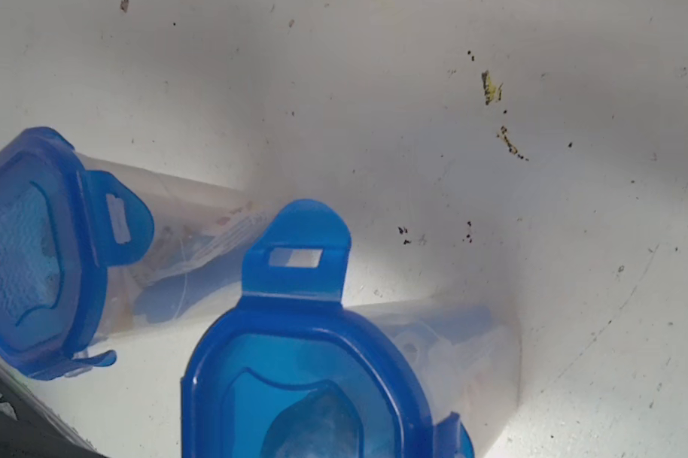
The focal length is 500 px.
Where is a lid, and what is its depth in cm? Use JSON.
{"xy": [60, 224], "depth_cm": 18.1}
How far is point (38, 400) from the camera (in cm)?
44.8
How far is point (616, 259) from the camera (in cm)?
22.0
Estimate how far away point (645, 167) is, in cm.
21.4
